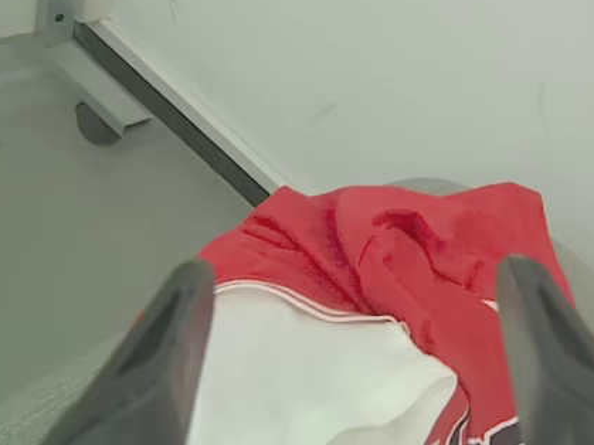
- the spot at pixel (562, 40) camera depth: 57.6 cm.
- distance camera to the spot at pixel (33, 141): 87.5 cm.
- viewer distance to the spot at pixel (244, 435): 25.7 cm.
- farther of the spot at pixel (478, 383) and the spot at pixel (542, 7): The spot at pixel (542, 7).
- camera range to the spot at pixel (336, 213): 37.0 cm.
